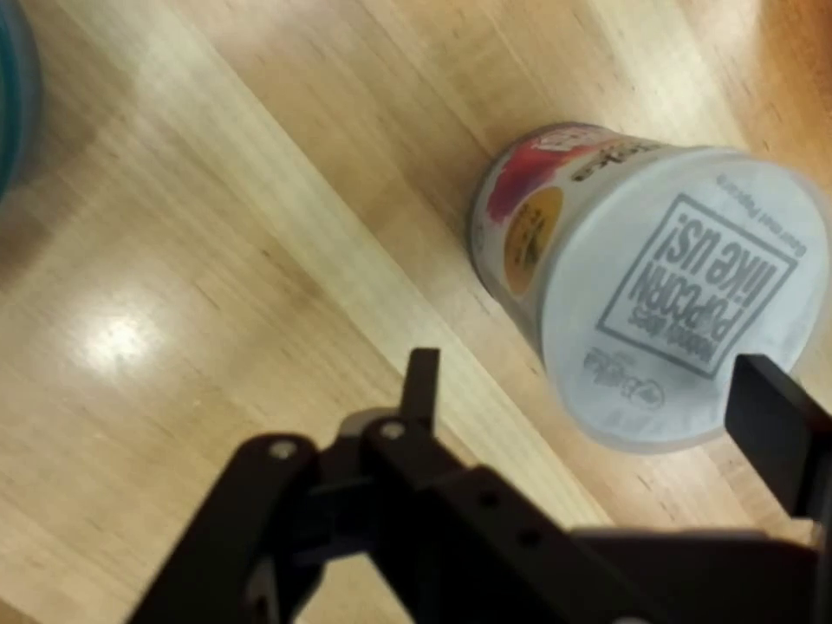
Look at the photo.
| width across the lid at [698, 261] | 3.1 inches |
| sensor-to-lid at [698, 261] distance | 6.0 inches |
